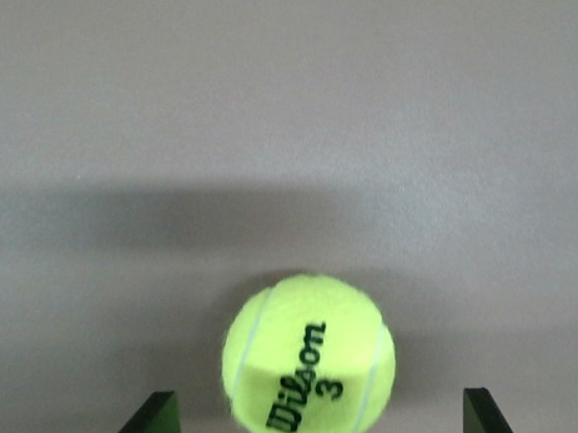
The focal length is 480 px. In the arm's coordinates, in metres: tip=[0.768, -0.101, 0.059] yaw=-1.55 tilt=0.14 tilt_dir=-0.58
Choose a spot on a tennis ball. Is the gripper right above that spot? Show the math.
Tennis ball: at (310, 363)
Going straight down, the gripper lands at: (321, 401)
Offset right in the image ≈ -0.004 m
Offset up in the image ≈ 0.013 m
Image right, in the arm's axes = (cos(yaw), sin(yaw)) = (cos(-1.55), sin(-1.55)) = (0.021, -1.000)
Image up, in the arm's axes = (-sin(yaw), cos(yaw)) = (1.000, 0.021)
Move = offset right × image right + offset up × image up = -0.004 × (0.021, -1.000) + 0.013 × (1.000, 0.021) = (0.013, 0.004) m
New position = tip + move = (0.768, -0.101) + (0.013, 0.004) = (0.781, -0.097) m
Distance to move = √(0.013² + 0.004²) = 0.014 m
Lined up (within 0.02 m)? 0.014 < 0.02, so yes
